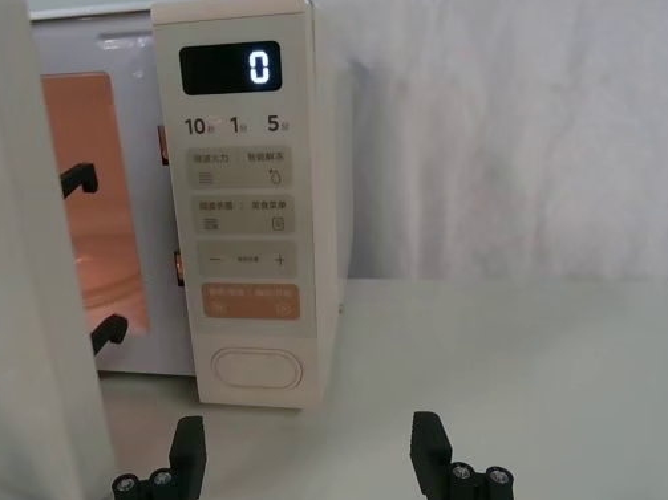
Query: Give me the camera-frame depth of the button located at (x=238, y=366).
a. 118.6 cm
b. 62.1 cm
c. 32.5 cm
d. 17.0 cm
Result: c
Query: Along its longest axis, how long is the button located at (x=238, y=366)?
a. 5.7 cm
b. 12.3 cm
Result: a
